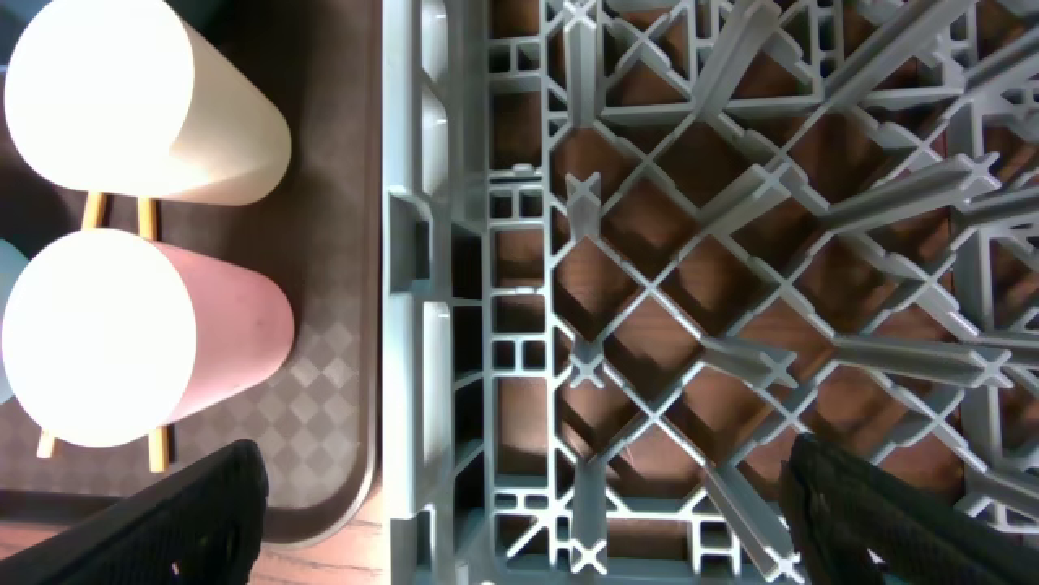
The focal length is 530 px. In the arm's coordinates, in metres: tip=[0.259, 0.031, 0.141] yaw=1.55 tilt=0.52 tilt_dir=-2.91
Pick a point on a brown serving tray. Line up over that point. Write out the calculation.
Brown serving tray: at (301, 46)
Going straight down, the gripper lands at: (560, 393)
Offset right in the image ≈ -0.133 m
Offset up in the image ≈ 0.170 m
Image right, in the arm's axes = (cos(yaw), sin(yaw)) = (cos(1.55), sin(1.55)) = (0.021, 1.000)
Image up, in the arm's axes = (-sin(yaw), cos(yaw)) = (-1.000, 0.021)
Move = offset right × image right + offset up × image up = -0.133 × (0.021, 1.000) + 0.170 × (-1.000, 0.021) = (-0.173, -0.129) m
Target = tip + move = (0.259, 0.031) + (-0.173, -0.129) = (0.086, -0.098) m
Length of the move = √((-0.173)² + (-0.129)²) = 0.216 m
Lined up to begin with (within 0.02 m)? 0.216 ≥ 0.02, so no
